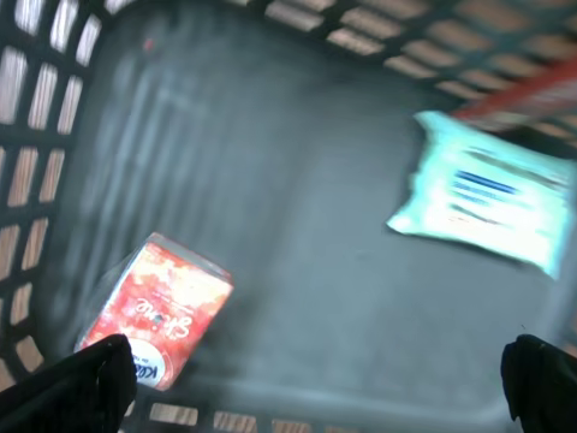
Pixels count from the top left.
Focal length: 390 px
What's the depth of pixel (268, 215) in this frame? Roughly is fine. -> 10 in.
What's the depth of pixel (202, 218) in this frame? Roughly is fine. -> 9 in.
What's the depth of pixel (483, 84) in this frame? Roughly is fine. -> 8 in.
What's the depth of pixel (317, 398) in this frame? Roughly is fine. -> 10 in.
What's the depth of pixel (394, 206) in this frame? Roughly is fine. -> 10 in.
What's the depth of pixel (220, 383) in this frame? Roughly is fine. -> 10 in.
